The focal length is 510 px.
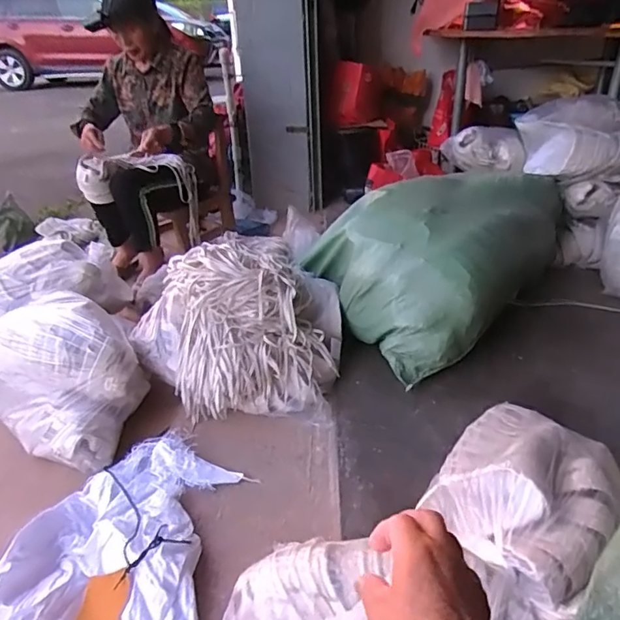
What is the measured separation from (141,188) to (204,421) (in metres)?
0.971

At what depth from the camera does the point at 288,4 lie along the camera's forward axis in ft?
7.224

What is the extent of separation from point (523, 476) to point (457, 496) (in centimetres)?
13.0

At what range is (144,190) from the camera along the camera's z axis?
1833mm

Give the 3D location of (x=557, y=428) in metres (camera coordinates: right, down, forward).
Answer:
(0.448, 0.215, 0.926)

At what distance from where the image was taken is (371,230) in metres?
1.377

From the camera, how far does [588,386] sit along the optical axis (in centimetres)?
147.8

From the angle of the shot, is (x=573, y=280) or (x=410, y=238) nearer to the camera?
(x=410, y=238)

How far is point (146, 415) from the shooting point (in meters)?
1.397

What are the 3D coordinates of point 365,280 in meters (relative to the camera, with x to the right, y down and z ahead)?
(0.148, -0.077, 1.353)

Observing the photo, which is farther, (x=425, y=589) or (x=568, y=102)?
(x=568, y=102)

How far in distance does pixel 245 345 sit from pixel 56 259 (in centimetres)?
69.1

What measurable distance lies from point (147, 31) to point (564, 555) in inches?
79.34

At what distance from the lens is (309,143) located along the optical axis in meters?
2.484

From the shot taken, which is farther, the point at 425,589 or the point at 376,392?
the point at 376,392

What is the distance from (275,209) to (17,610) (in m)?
2.073

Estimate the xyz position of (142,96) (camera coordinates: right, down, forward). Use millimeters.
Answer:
(-648, -827, 1978)

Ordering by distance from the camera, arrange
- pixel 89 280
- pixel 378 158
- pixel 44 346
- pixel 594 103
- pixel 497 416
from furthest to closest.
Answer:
pixel 378 158
pixel 594 103
pixel 89 280
pixel 44 346
pixel 497 416

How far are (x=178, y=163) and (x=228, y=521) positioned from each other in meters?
1.423

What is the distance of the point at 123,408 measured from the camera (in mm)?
1240

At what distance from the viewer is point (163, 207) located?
196.9 cm

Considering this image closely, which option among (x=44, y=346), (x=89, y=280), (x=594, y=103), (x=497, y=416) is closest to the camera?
(x=497, y=416)

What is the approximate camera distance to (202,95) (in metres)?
1.938
